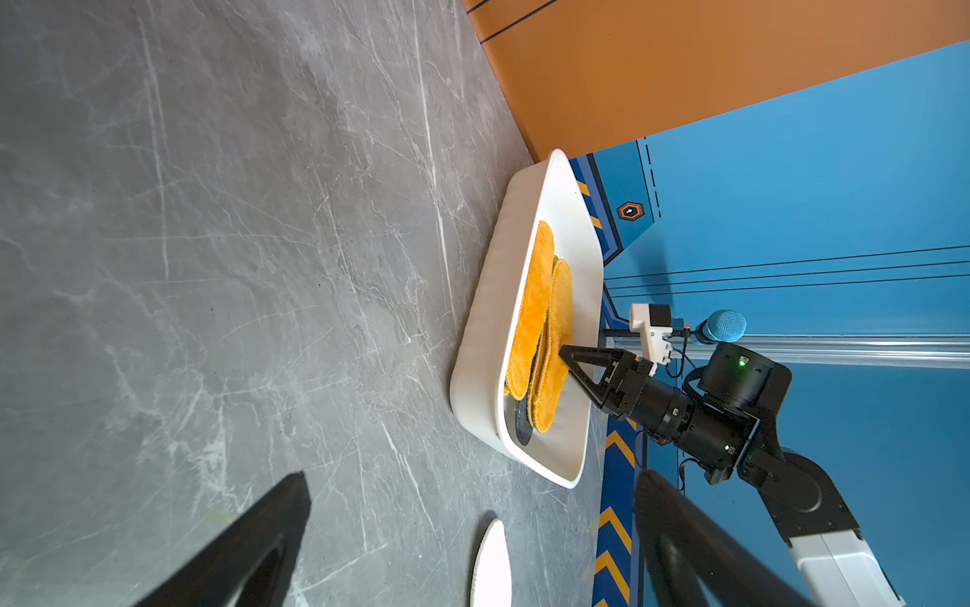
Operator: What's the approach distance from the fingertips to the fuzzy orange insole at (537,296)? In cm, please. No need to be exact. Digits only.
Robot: 30
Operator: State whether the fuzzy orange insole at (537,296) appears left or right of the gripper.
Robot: right
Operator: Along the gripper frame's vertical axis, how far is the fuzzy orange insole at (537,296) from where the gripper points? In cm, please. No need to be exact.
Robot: down by 9
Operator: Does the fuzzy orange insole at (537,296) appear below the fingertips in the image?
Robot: no
